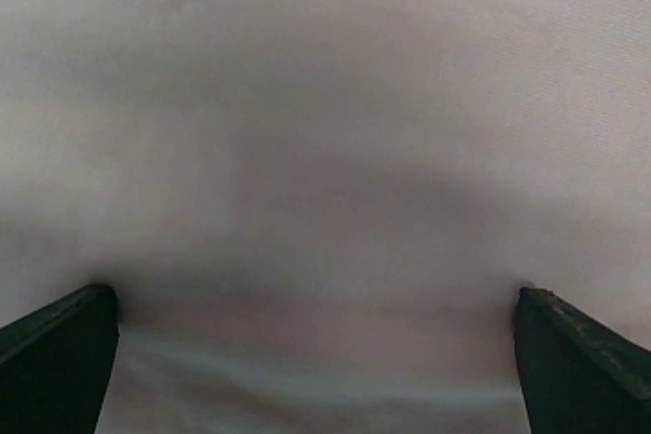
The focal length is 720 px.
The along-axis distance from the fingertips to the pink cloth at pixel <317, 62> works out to 2.9 cm.
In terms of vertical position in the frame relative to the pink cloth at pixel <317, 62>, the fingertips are further down.
